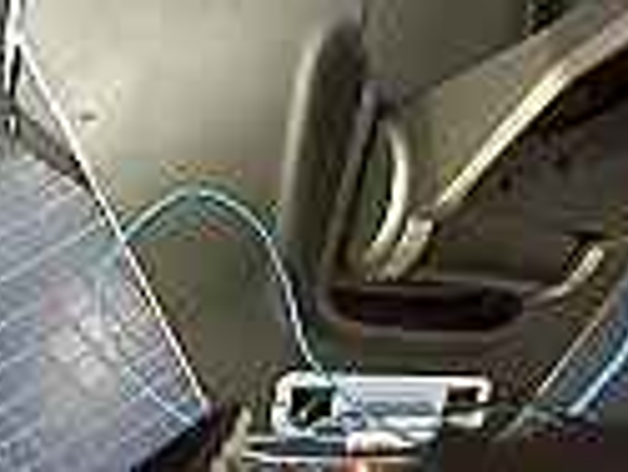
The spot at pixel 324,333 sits 36.1 cm from the camera.
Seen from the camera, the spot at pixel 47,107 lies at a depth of 27.9 cm.
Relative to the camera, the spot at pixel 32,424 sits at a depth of 62.7 cm.
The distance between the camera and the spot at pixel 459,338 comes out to 38.6 cm.
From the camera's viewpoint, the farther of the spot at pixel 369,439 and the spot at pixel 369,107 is the spot at pixel 369,439.
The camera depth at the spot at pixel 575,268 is 32.7 cm.
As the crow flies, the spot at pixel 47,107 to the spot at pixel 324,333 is 25.2 cm.
